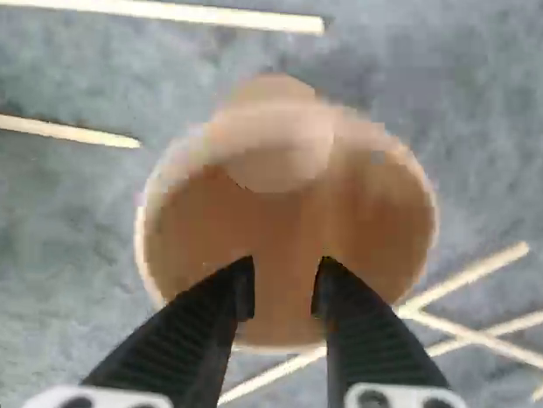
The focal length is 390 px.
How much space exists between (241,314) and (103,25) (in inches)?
5.13

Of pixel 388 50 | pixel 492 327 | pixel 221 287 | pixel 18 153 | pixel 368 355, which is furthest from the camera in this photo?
pixel 492 327

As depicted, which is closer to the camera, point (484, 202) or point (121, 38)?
point (121, 38)

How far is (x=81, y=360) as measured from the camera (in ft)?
0.772

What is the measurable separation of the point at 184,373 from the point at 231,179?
11.2cm

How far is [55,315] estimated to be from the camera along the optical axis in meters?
0.223

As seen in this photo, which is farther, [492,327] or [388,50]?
[492,327]

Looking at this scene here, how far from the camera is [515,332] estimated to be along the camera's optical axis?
219 mm

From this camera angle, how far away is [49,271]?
0.212 meters

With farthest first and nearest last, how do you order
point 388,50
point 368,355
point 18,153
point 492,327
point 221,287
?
1. point 492,327
2. point 18,153
3. point 388,50
4. point 221,287
5. point 368,355

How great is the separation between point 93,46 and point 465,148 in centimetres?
16.9

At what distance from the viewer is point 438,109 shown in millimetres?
174

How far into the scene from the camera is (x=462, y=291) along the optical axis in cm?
21.0

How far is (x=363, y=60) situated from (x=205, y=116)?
7.2 cm

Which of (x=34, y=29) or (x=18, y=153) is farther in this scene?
(x=18, y=153)

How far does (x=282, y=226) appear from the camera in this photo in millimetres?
178

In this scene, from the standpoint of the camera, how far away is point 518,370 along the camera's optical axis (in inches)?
8.95

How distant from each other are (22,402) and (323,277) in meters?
0.239

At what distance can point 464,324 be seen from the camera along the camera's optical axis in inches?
8.60

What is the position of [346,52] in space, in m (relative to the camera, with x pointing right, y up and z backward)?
(0.032, 0.064, -0.166)

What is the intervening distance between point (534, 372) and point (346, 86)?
0.201 m

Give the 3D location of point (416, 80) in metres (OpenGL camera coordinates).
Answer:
(0.063, 0.053, -0.169)

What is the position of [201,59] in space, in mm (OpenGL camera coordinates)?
(-30, 61, -169)
